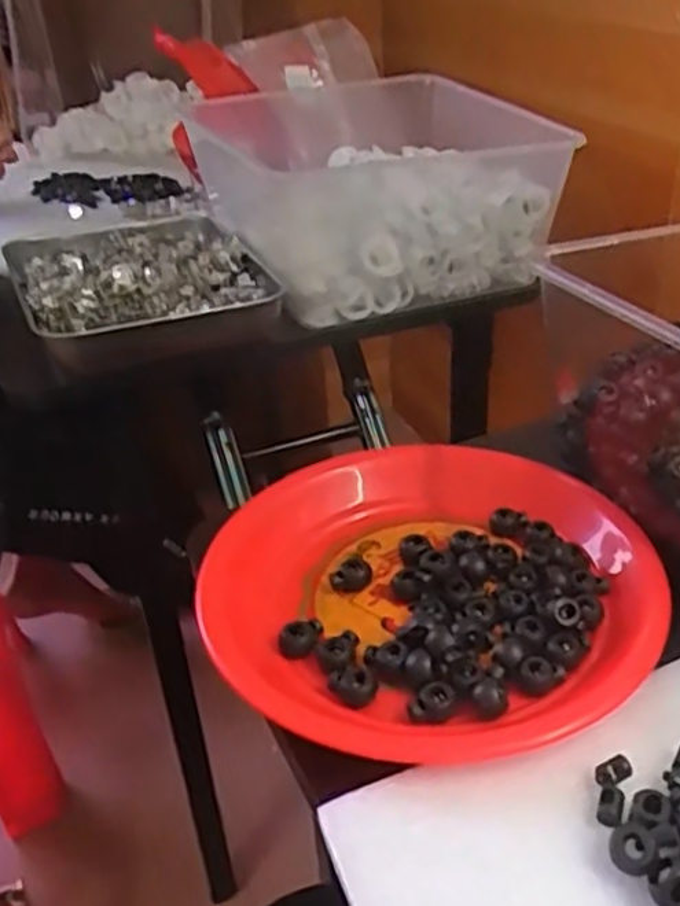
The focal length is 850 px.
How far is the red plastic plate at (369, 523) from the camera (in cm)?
44.5
